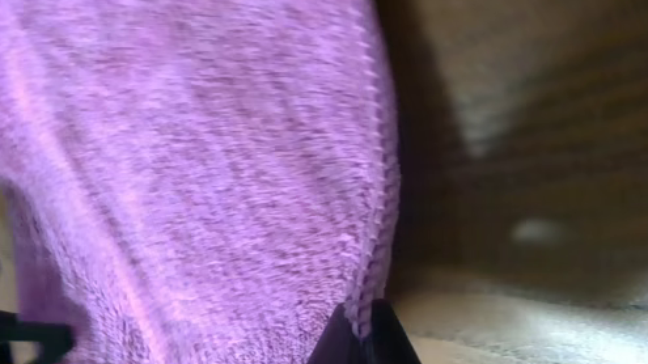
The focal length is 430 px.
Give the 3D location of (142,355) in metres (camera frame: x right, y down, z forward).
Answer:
(-0.093, 0.089, 0.225)

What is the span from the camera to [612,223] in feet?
0.235

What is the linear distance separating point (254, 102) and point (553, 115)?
0.244ft

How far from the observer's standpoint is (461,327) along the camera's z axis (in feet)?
0.334

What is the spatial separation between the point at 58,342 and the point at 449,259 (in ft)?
0.844

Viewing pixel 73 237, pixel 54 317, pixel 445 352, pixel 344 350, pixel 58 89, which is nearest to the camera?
pixel 344 350

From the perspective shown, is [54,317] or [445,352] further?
[54,317]

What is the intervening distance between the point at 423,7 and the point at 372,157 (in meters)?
0.035

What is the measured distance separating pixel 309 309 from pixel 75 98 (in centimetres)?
13.0

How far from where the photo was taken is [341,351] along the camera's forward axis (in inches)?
2.73

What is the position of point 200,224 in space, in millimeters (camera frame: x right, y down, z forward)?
(-42, 15, 152)

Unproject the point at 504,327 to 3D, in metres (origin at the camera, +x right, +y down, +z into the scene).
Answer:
(0.041, 0.033, 0.094)

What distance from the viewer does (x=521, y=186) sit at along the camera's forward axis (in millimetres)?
80

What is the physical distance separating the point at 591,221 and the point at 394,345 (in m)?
0.042

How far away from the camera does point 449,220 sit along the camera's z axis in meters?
0.093

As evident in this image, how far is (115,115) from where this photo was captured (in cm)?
16.4

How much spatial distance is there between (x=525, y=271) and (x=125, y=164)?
0.149m

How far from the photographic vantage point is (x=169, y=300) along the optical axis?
186 mm

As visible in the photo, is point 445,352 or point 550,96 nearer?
point 550,96

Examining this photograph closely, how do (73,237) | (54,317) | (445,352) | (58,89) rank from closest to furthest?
(445,352), (58,89), (73,237), (54,317)

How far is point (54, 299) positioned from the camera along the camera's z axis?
26.7 cm

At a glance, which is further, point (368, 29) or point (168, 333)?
point (168, 333)

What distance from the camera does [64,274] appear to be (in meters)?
0.256
